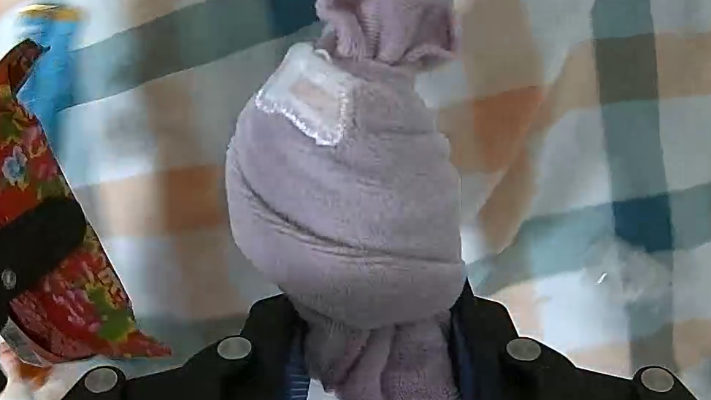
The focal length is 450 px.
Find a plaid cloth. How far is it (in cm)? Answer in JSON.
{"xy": [682, 75], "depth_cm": 17.6}
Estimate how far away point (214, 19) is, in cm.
19.8
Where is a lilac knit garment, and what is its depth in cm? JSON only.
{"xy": [341, 177], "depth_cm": 8.6}
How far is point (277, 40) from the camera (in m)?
0.195
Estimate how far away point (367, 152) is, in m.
0.086
